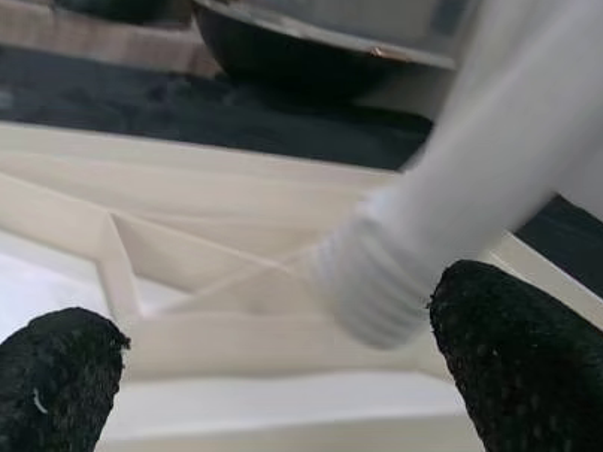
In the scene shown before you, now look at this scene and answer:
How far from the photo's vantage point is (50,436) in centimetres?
6.8

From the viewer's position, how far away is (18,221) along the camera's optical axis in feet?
1.114

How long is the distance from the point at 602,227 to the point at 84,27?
855 mm

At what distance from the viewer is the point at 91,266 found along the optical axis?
0.335 metres

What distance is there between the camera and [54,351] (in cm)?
7.6

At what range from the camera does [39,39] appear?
102.3 centimetres

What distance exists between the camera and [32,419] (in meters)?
0.065

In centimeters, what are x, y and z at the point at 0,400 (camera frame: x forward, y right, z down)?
(6.4, -3.4, 2.0)

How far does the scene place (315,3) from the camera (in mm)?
845

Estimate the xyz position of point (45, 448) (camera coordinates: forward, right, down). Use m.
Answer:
(0.066, -0.030, 0.026)

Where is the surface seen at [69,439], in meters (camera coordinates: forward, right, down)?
(0.074, -0.030, 0.027)

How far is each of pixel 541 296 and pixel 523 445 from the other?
0.023 m

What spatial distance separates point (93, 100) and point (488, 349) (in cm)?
61.8

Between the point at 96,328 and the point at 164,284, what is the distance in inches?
9.83

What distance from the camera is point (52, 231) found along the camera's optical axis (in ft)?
1.113

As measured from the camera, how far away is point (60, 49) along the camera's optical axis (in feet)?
3.413
